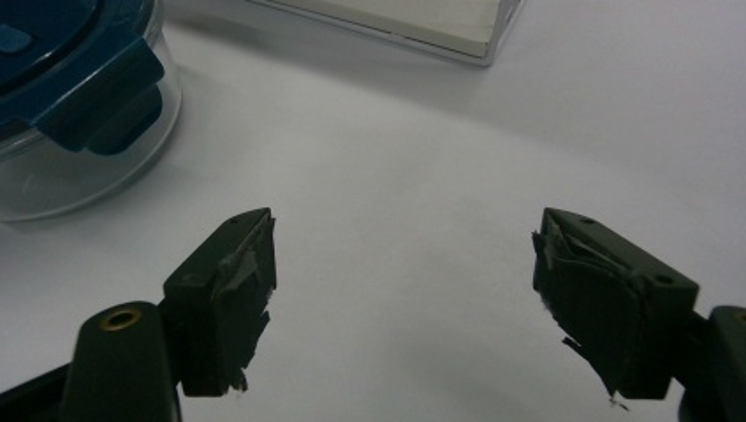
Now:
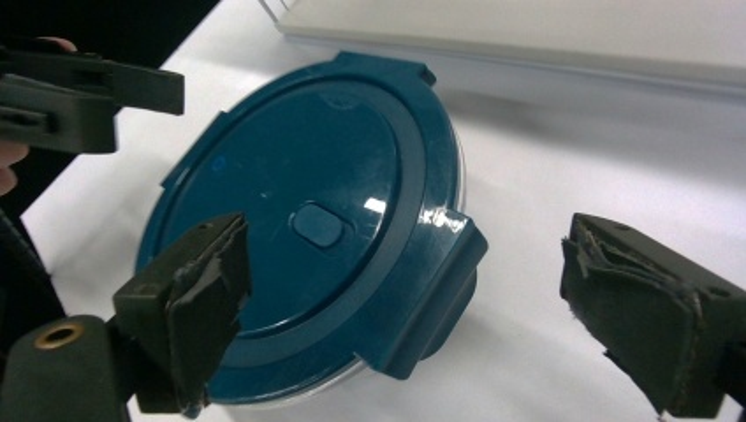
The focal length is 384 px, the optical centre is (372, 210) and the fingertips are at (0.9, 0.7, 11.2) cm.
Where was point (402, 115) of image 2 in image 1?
out of view
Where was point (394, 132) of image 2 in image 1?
out of view
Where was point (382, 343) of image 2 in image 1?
[41, 107]
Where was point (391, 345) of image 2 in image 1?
[48, 108]
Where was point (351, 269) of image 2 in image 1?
[30, 66]
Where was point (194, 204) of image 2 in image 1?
out of view
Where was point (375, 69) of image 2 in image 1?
out of view
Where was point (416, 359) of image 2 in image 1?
[84, 140]
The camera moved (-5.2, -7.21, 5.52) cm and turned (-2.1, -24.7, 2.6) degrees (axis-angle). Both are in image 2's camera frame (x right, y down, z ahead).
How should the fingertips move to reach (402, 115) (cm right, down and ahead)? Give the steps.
Match in image 1: out of view, so can't triangulate
Estimated depth ≈ 14.2 cm
Right of the camera = (x − centre x) × depth ÷ focal length = (402 − 372) × 14.2 ÷ 384 = 1.1 cm
Down from the camera = (y − centre y) × depth ÷ focal length = (115 − 210) × 14.2 ÷ 384 = -3.5 cm
Offset = (right, down, depth) − fingertips = (1.1, -3.5, 14.2) − (0.9, 0.7, 11.2) = (0.2, -4.2, 3.0) cm
Is that point where the fingertips would close? no
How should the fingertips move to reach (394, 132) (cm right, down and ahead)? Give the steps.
Match in image 1: out of view, so can't triangulate
Estimated depth ≈ 14.0 cm
Right of the camera = (x − centre x) × depth ÷ focal length = (394 − 372) × 14.0 ÷ 384 = 0.8 cm
Down from the camera = (y − centre y) × depth ÷ focal length = (132 − 210) × 14.0 ÷ 384 = -2.8 cm
Offset = (right, down, depth) − fingertips = (0.8, -2.8, 14.0) − (0.9, 0.7, 11.2) = (-0.1, -3.5, 2.8) cm
Is that point where the fingertips would close? no
